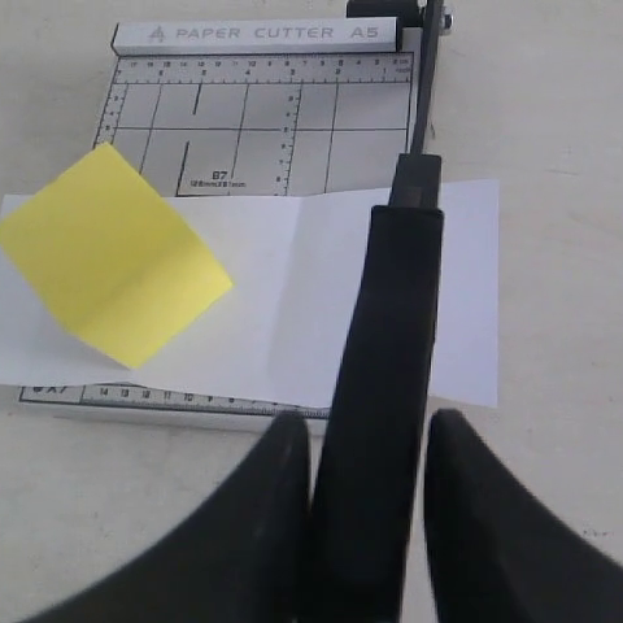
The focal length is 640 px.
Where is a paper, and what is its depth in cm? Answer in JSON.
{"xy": [110, 258], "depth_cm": 25.1}
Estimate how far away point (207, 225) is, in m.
0.323
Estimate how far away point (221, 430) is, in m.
0.319
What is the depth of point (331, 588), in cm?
10.4
